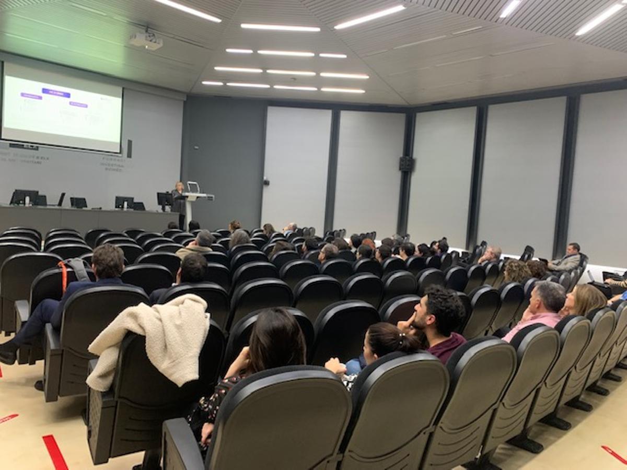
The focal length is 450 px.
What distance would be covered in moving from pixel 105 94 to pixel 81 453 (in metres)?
12.6

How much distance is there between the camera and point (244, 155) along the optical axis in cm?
1512

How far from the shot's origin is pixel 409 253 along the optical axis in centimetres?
717

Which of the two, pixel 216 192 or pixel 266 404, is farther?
pixel 216 192

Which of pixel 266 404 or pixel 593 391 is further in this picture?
pixel 593 391

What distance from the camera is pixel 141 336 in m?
1.88

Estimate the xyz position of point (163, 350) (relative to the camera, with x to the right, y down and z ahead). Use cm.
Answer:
(-59, 46, 180)

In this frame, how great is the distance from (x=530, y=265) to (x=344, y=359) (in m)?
3.61

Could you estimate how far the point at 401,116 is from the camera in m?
15.0

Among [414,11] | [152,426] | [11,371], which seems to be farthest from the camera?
[414,11]

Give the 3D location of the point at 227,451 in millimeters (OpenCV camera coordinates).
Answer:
(-248, 622, 1303)

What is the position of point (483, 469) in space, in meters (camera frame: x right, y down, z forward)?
(0.96, 1.32, 2.57)

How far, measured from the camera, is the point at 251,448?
1.33 metres

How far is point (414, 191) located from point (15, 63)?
38.2ft

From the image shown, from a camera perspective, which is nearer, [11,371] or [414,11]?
[11,371]

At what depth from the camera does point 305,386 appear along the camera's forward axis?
1322 millimetres

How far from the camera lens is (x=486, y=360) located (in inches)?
76.6

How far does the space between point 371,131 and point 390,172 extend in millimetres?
1474

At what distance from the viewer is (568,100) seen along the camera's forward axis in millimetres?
11266

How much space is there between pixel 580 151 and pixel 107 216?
38.5 ft

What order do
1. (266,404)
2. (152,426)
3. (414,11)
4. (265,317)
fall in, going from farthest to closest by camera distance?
(414,11)
(152,426)
(265,317)
(266,404)

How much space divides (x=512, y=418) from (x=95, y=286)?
2438 millimetres

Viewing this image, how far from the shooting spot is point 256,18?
8.25m
